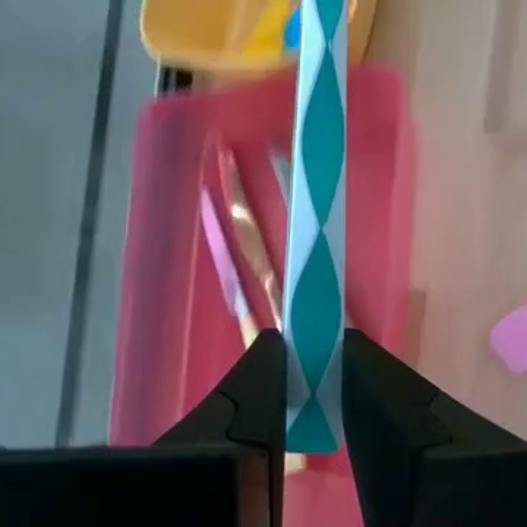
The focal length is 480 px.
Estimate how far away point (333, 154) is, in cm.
10.4
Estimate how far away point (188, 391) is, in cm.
37.2
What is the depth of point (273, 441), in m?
0.064
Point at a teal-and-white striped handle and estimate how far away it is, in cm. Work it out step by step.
Location: (315, 220)
Edge pixels: (288, 226), (342, 227)
Size in the image = √((342 − 288)² + (227 − 226)²) = 54 px
True size ≈ 1.1 cm
Depth = focal length × true size ÷ size in the image = 480 × 1.1 ÷ 54 = 9.8 cm
